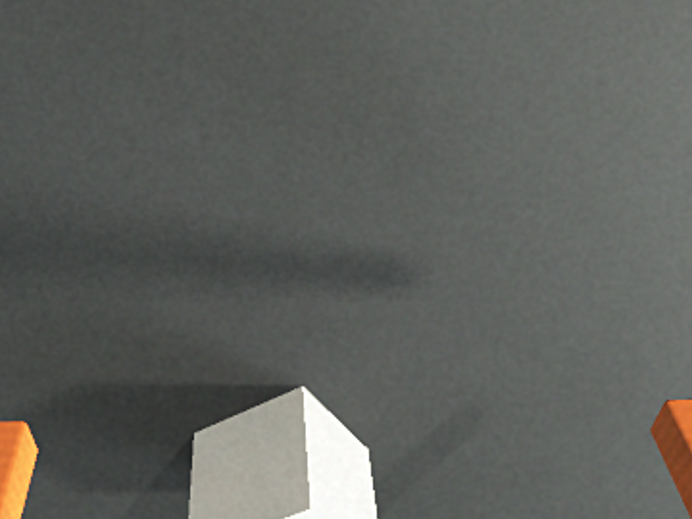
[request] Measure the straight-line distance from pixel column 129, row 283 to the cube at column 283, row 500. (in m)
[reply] 0.049
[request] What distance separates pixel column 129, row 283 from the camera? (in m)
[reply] 0.130
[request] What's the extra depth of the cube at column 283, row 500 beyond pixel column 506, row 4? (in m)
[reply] 0.033
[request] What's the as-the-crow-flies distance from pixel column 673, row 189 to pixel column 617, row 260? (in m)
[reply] 0.016
